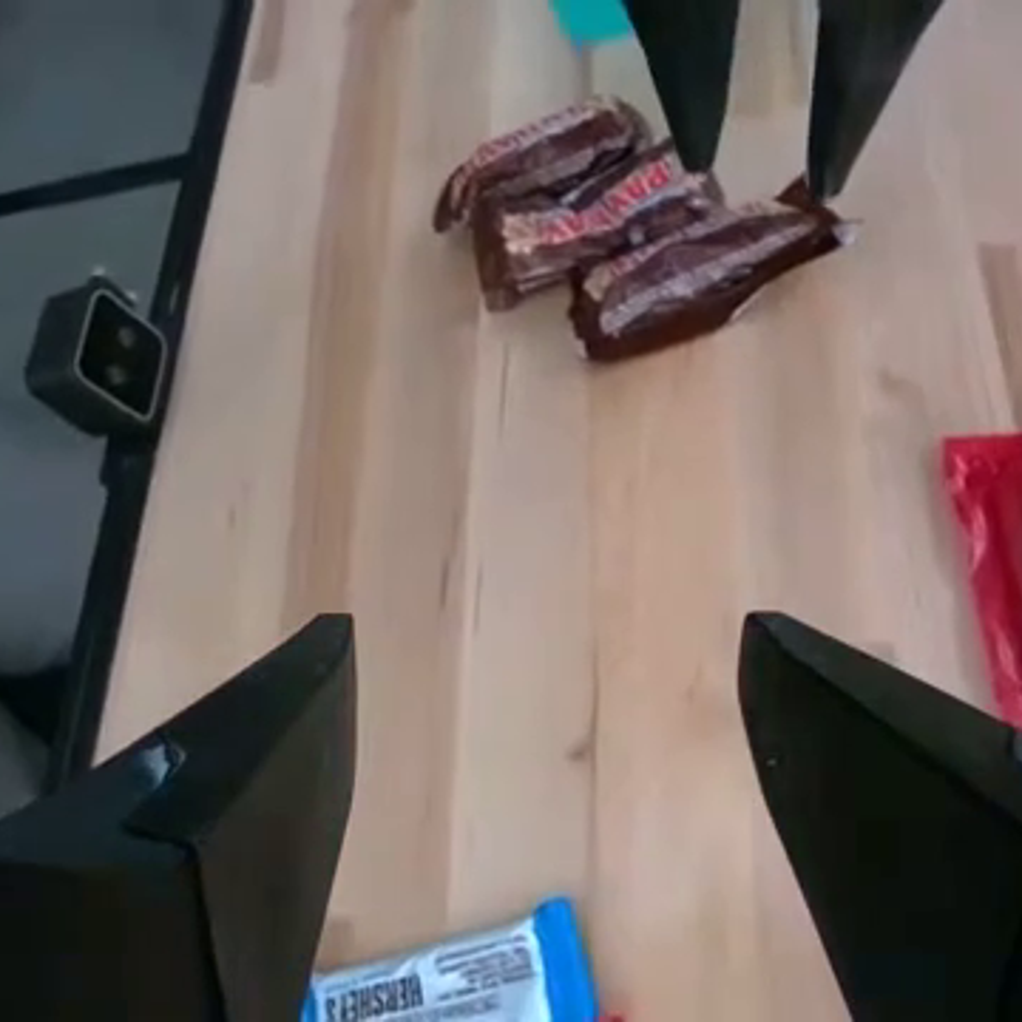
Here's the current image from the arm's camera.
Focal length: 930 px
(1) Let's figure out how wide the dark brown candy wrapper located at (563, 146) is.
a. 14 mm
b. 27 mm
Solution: b
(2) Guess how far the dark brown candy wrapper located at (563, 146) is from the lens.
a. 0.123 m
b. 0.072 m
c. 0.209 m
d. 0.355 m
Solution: d
